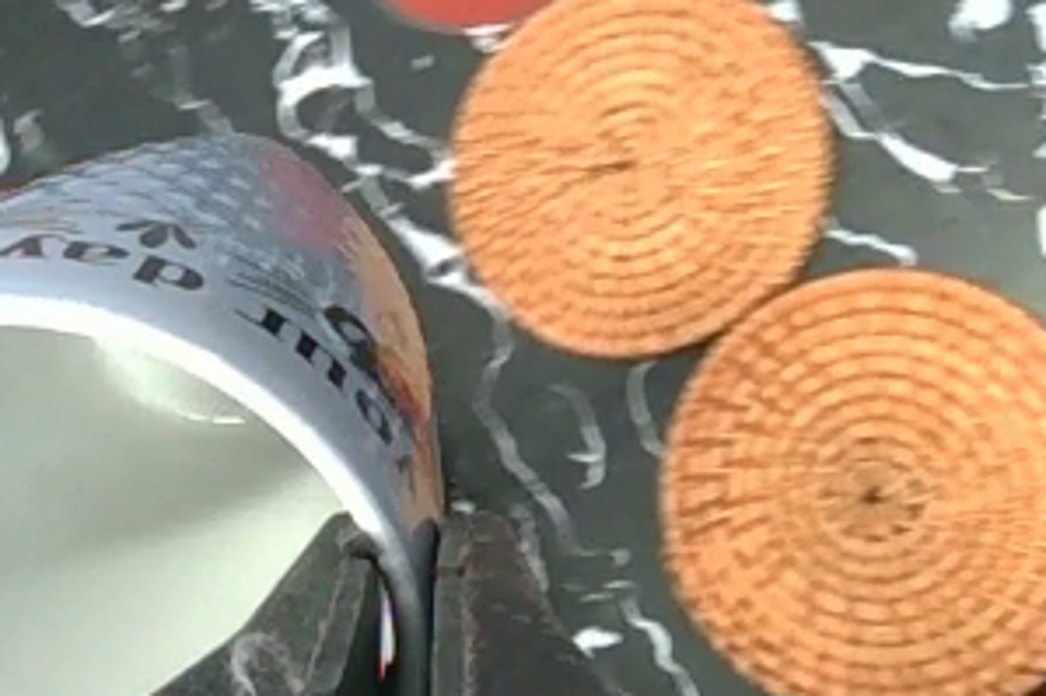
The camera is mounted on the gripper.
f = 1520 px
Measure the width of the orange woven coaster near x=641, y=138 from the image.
The real width of the orange woven coaster near x=641, y=138 is roughly 9.9cm.

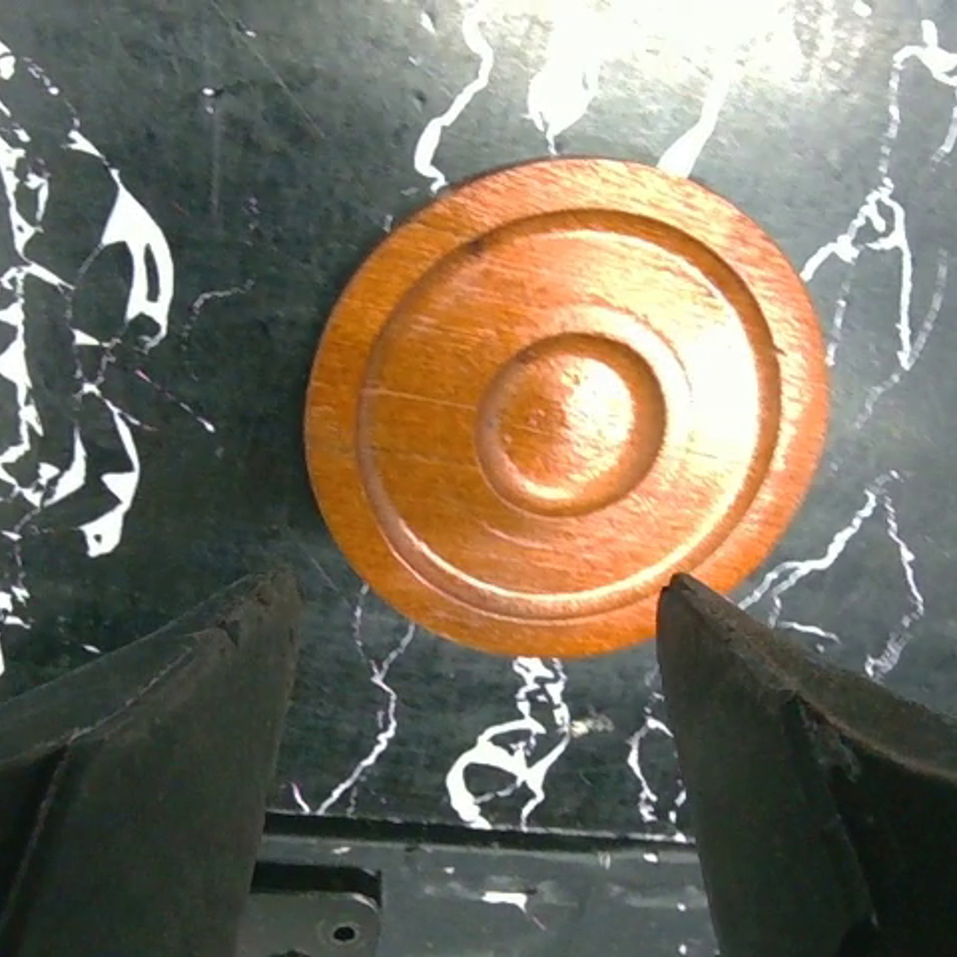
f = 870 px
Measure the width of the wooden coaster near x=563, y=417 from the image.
The real width of the wooden coaster near x=563, y=417 is roughly 10.8cm.

